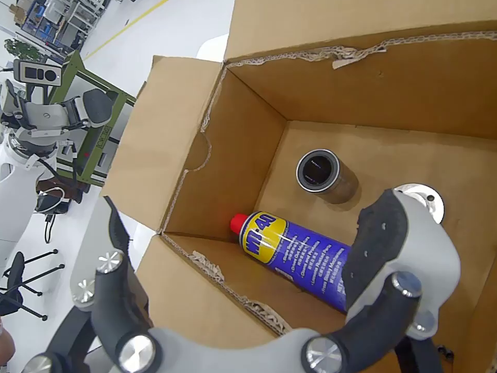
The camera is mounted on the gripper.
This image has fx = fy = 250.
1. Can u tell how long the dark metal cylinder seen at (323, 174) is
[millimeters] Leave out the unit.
81
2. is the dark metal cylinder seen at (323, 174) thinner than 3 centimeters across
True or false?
false
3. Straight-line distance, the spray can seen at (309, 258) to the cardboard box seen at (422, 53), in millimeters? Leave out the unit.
208
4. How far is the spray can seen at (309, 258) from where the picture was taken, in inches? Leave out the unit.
10.5
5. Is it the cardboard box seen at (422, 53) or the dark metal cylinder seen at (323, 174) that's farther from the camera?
dark metal cylinder
